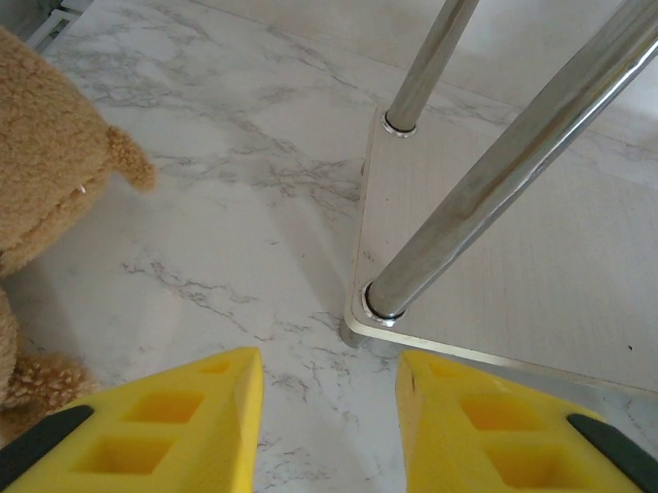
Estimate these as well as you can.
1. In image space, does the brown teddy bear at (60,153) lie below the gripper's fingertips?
no
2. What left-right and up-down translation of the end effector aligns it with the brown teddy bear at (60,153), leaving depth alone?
left by 156 mm / up by 6 mm
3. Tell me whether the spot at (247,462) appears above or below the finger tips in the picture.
below
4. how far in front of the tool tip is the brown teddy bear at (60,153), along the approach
roughly 152 mm
